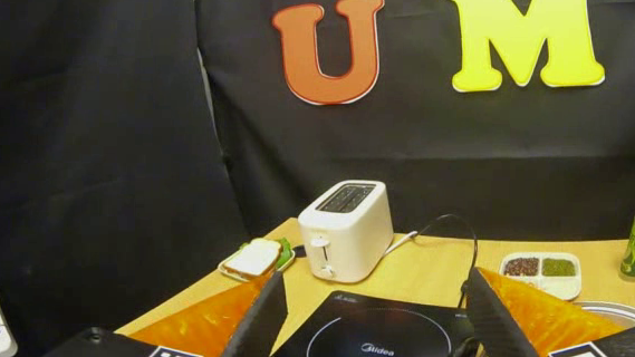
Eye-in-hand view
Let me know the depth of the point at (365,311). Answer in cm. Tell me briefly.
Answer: The range from the camera to the point at (365,311) is 50.6 centimetres.
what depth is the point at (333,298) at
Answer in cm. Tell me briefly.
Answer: From the lens, the point at (333,298) is about 55.4 centimetres away.
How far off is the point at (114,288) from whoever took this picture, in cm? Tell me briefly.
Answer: The estimated depth of the point at (114,288) from the camera is 85.0 centimetres.
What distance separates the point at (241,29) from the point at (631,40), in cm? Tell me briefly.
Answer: Measured point to point, the point at (241,29) and the point at (631,40) are 97.3 centimetres apart.
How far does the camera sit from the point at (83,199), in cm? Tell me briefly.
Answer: The point at (83,199) is at a depth of 78.8 centimetres.
